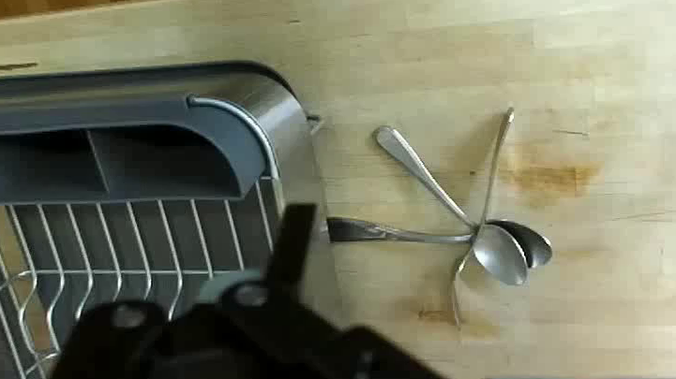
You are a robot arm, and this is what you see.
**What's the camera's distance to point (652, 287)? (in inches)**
Measured from the camera, point (652, 287) is 20.9 inches away.

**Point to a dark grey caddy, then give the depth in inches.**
(78, 115), 17.6 inches

